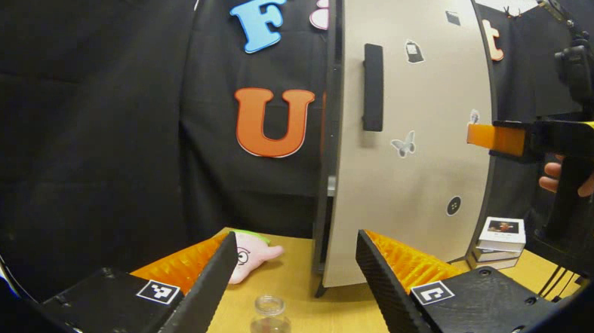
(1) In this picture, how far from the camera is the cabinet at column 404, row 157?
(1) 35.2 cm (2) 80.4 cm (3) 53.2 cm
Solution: 1
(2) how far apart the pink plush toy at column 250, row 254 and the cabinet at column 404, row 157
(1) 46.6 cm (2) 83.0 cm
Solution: 1
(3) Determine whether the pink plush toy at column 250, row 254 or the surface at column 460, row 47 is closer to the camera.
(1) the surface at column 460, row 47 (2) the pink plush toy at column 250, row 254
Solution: 1
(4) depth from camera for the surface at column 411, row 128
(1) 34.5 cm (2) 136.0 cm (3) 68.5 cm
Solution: 1
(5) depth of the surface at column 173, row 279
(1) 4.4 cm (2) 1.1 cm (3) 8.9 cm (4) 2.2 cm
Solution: 3
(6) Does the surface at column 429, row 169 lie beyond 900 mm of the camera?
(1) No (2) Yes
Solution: 1
